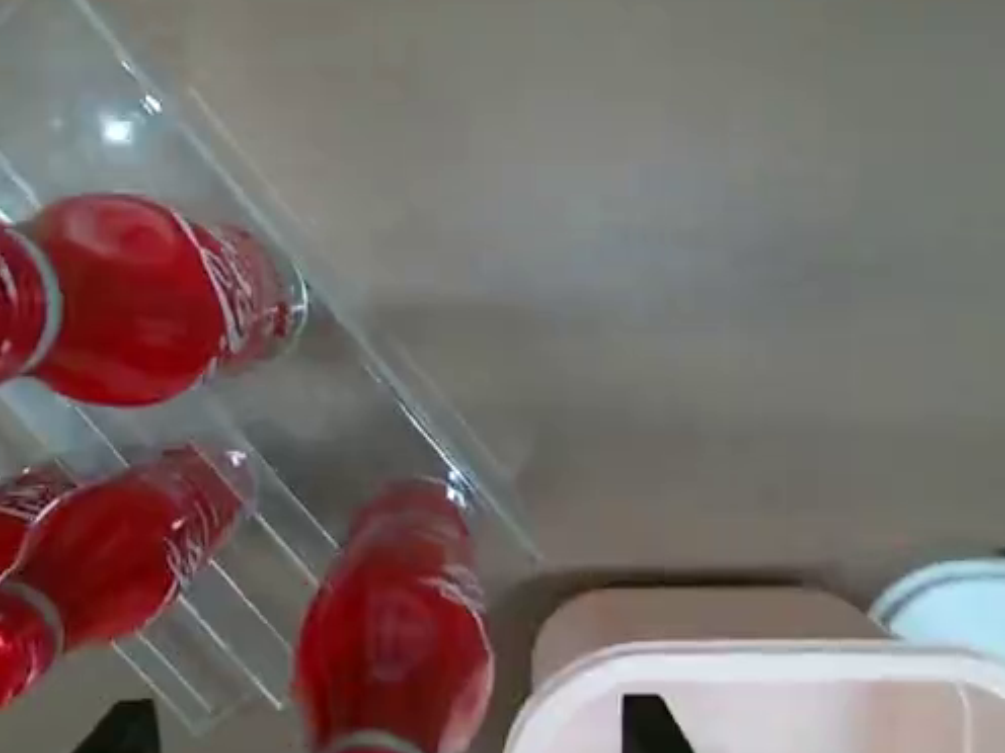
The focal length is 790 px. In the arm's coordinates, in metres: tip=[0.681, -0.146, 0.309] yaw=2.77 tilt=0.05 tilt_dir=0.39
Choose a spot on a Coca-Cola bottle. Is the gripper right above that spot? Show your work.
Coca-Cola bottle: pixel (388, 689)
Spot straight below the gripper: (397, 700)
Offset right in the picture ≈ -0.002 m
Offset up in the picture ≈ 0.002 m
Picture right, in the arm's axes = (cos(yaw), sin(yaw)) = (cos(2.77), sin(2.77)) = (-0.932, 0.363)
Picture up, in the arm's axes = (-sin(yaw), cos(yaw)) = (-0.363, -0.932)
Move = offset right × picture right + offset up × picture up = -0.002 × (-0.932, 0.363) + 0.002 × (-0.363, -0.932) = (0.001, -0.003) m
Target = tip + move = (0.681, -0.146) + (0.001, -0.003) = (0.682, -0.149) m
Length of the move = √(0.001² + (-0.003)²) = 0.003 m
Lined up (within 0.02 m)? 0.003 < 0.02, so yes
